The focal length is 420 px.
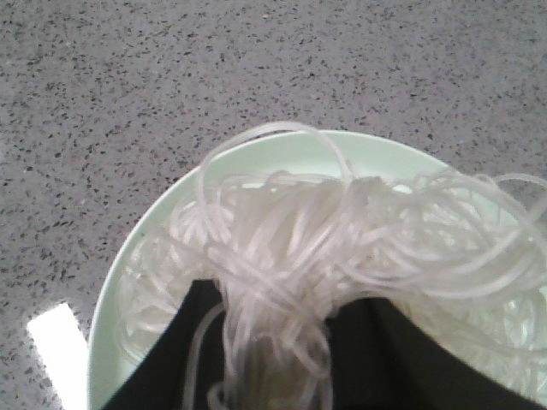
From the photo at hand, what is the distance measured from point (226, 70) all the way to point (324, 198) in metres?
0.143

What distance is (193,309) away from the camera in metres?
0.096

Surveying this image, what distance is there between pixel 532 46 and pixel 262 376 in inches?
10.88

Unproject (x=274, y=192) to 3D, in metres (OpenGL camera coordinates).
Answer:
(0.000, 0.004, -0.121)

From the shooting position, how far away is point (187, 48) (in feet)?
0.776

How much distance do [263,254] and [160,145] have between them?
119 mm

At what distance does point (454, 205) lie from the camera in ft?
0.443

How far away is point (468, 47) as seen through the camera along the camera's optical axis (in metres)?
0.261

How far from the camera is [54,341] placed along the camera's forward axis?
165 mm

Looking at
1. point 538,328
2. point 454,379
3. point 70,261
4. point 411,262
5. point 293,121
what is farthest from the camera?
point 293,121

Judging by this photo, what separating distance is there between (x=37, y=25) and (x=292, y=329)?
0.229 meters

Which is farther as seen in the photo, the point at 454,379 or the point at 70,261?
the point at 70,261

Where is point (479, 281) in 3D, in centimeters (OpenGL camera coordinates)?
(5.7, -2.1, -11.9)

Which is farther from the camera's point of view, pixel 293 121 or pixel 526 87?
pixel 526 87

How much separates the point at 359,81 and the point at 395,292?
16.2cm

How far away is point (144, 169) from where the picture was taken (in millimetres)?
201

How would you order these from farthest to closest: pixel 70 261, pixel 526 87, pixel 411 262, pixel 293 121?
pixel 526 87
pixel 293 121
pixel 70 261
pixel 411 262

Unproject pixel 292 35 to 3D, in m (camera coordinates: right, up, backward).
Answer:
(0.011, 0.101, -0.250)

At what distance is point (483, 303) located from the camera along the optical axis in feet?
0.402

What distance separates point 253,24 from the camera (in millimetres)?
250

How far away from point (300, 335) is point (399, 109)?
0.171 meters

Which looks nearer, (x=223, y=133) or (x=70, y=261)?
(x=70, y=261)

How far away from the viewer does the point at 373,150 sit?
20.0 centimetres
